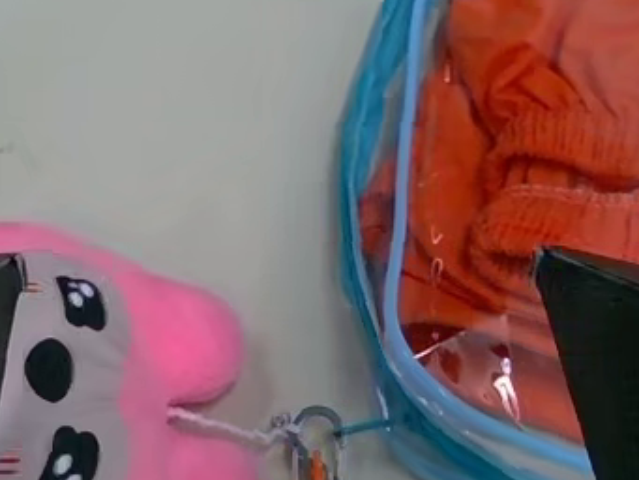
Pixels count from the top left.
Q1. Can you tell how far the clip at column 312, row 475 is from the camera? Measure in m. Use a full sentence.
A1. From the lens, the clip at column 312, row 475 is about 0.187 metres away.

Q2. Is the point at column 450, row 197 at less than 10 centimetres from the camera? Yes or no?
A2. no

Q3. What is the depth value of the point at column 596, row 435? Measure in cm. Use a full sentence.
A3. The point at column 596, row 435 sits 9.1 centimetres from the camera.

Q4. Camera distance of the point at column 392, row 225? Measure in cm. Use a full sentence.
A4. From where the picture was taken, the point at column 392, row 225 is about 19.8 centimetres away.

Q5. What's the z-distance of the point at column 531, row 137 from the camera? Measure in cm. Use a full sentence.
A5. The range from the camera to the point at column 531, row 137 is 21.4 centimetres.

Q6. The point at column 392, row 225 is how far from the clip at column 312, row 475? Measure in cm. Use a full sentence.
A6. The clip at column 312, row 475 and the point at column 392, row 225 are 6.6 centimetres apart.

